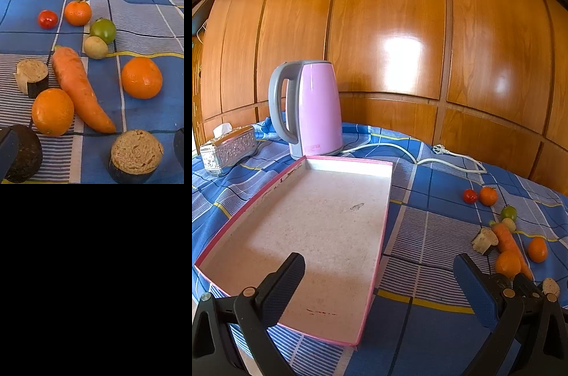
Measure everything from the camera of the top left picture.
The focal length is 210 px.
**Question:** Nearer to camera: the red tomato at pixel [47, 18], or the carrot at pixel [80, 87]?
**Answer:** Going with the carrot.

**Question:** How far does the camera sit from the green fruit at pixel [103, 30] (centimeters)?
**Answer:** Close to 24.4 centimeters.

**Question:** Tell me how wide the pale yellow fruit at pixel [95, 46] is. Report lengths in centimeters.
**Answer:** Looks like 2.8 centimeters.

